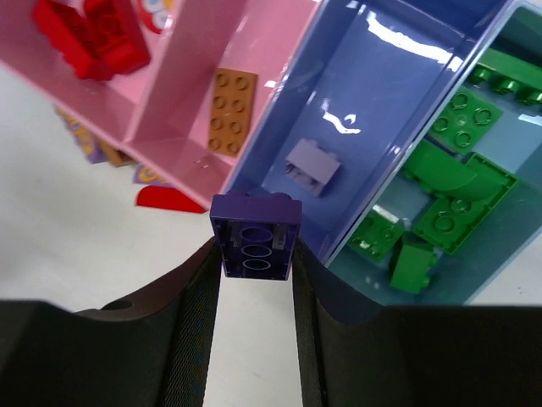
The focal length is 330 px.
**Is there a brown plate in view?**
yes

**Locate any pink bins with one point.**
(262,38)

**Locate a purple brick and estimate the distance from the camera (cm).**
(254,227), 11.9 centimetres

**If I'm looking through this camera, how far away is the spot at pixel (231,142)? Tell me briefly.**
Depth: 25.7 centimetres.

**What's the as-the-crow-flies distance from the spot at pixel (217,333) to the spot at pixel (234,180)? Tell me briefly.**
~18.9 centimetres

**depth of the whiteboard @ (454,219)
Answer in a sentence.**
I'd need a view that shows the whiteboard, and this one doesn't.

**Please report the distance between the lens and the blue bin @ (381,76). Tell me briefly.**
Around 22.3 centimetres.

